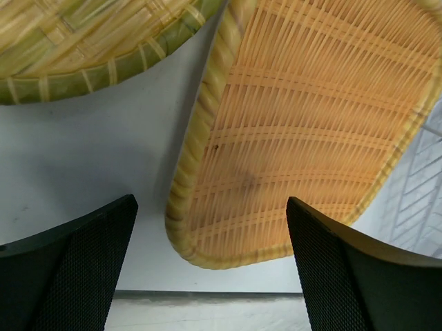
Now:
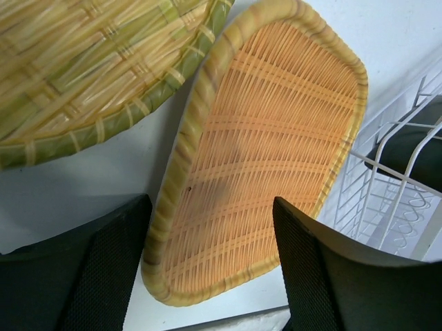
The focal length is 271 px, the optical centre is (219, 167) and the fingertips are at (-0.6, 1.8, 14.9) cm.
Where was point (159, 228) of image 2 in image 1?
[180, 184]
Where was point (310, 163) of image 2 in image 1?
[368, 137]
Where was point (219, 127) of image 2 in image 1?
[251, 81]
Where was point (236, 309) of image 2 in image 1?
[275, 286]
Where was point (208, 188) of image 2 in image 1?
[240, 151]
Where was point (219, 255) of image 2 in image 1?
[252, 225]
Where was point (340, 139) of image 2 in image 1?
[410, 110]
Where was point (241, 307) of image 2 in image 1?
[280, 285]
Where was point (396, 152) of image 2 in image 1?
out of view
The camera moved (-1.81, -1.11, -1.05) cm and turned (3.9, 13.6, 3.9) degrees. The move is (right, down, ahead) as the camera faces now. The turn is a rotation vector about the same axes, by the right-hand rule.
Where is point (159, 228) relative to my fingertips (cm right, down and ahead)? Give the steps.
Same point in image 1: (180, 184)
Lens distortion: small
With the camera's turn undone = (180, 184) rotated by (-3.9, -13.6, -3.9) degrees = (112, 210)
Shift in x = 112 - 159 = -47 px
Pixels from centre = 112 - 219 = -107 px
Depth = (focal length × move right - pixels from centre × move ahead) / shift = (271 × (-1.81) - (-107) × (-1.05)) / (-47) = (-490.51 - 112.35) / (-47) = -602.86 / (-47) = 12.8 cm
Right of the camera = (x - centre x) × depth / focal length = (159 - 219) × 12.8 / 271 = -2.8 cm
Down from the camera = (y - centre y) × depth / focal length = (228 - 167) × 12.8 / 271 = 2.9 cm
Offset = (right, down, depth) - fingertips = (-2.8, 2.9, 12.8) - (-0.6, 1.8, 14.9) = (-2.2, 1.1, -2.1) cm
Is that point where the fingertips would close? maybe
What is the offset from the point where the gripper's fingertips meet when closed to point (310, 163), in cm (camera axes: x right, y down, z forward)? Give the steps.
Same point in image 1: (368, 137)
Lens distortion: small
With the camera's turn undone = (368, 137) rotated by (-3.9, -13.6, -3.9) degrees = (291, 150)
Shift in x = 291 - 310 = -19 px
Pixels from centre = 291 - 219 = 72 px
Depth = (focal length × move right - pixels from centre × move ahead) / shift = (271 × (-1.81) - 72 × (-1.05)) / (-19) = (-490.51 - (-75.6)) / (-19) = -414.91 / (-19) = 21.8 cm
Right of the camera = (x - centre x) × depth / focal length = (310 - 219) × 21.8 / 271 = 7.3 cm
Down from the camera = (y - centre y) × depth / focal length = (163 - 167) × 21.8 / 271 = -0.3 cm
Offset = (right, down, depth) - fingertips = (7.3, -0.3, 21.8) - (-0.6, 1.8, 14.9) = (7.9, -2.1, 6.9) cm
Is that point where the fingertips would close? no
